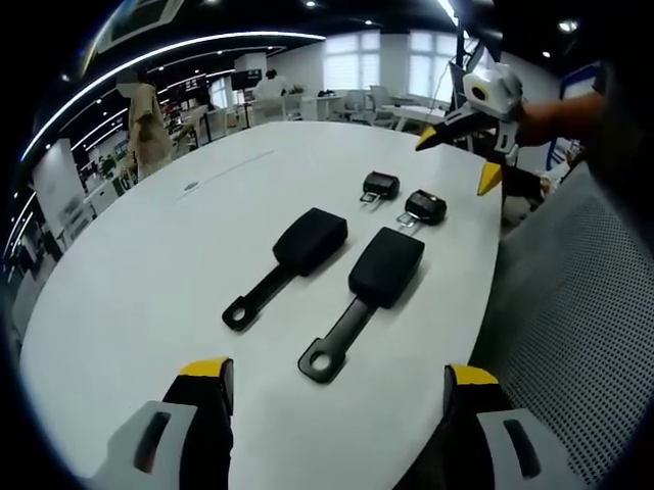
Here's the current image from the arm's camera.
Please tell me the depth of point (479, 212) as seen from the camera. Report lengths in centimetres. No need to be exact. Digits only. 29
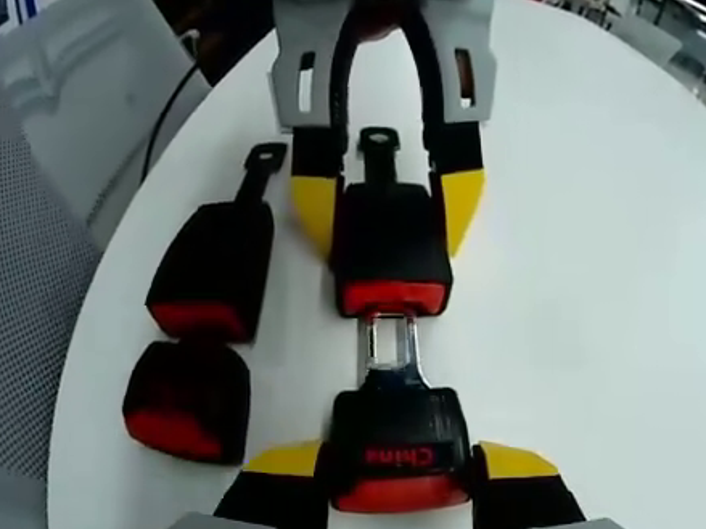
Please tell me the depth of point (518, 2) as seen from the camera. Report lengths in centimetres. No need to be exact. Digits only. 88
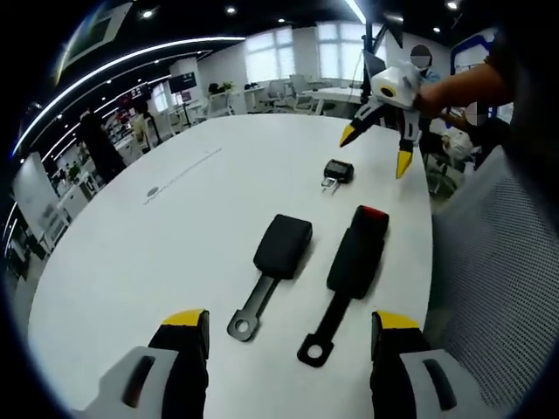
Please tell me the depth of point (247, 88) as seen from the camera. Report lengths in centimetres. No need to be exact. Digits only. 304
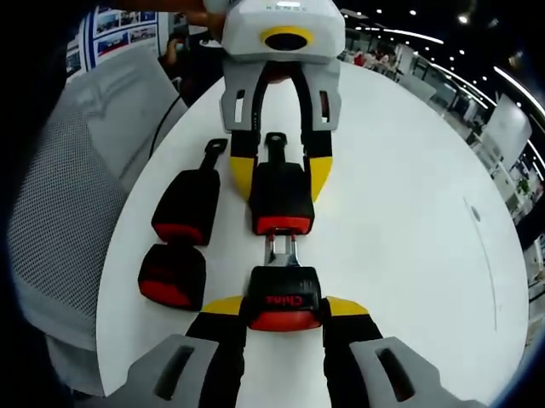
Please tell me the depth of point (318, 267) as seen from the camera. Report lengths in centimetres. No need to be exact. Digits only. 15
